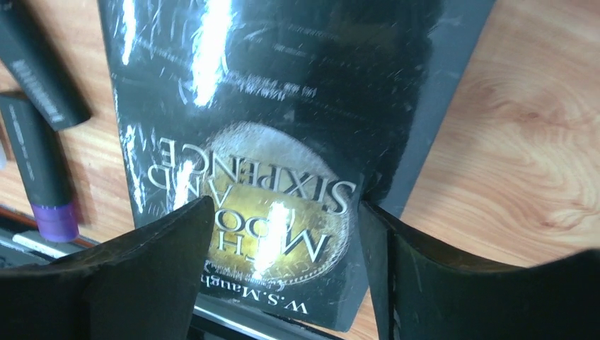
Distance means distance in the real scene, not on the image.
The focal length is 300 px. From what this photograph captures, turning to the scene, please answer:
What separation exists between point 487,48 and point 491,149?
0.153 ft

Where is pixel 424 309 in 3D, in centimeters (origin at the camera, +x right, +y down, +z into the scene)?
(3.0, 3.3, 7.0)

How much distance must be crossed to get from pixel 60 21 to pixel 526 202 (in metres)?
0.252

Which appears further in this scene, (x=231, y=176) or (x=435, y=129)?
(x=231, y=176)

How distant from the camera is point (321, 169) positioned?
0.143 meters

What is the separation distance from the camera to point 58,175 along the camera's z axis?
194 mm

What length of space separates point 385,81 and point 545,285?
94 millimetres

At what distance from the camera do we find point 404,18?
4.28 inches

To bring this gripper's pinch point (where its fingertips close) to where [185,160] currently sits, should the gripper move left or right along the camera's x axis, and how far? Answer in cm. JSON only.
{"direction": "left", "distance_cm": 5.1}

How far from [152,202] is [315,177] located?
0.317ft

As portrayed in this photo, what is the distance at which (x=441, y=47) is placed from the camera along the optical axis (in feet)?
0.366

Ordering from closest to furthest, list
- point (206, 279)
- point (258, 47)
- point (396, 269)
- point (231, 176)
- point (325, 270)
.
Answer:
point (396, 269)
point (258, 47)
point (231, 176)
point (325, 270)
point (206, 279)

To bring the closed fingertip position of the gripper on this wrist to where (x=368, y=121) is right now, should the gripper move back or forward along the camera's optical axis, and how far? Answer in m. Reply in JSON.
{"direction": "back", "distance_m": 0.021}

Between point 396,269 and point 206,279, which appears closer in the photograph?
point 396,269

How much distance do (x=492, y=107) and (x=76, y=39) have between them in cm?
20.4

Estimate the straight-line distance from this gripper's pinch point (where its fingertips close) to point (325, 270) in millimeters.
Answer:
53

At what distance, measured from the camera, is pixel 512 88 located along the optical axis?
0.128m

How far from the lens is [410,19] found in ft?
0.357

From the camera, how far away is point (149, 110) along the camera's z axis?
0.474 feet

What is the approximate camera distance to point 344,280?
177mm

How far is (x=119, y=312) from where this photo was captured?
72 mm

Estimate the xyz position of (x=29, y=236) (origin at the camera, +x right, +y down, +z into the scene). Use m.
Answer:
(-0.228, 0.058, 0.256)

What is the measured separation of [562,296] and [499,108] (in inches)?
4.64

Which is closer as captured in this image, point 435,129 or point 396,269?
point 396,269

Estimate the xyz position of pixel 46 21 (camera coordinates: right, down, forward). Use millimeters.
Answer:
(-126, -74, 152)

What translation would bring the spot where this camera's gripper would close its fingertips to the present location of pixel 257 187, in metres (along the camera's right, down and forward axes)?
(-0.014, -0.008, 0.004)

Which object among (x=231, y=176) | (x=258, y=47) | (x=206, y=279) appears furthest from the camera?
(x=206, y=279)
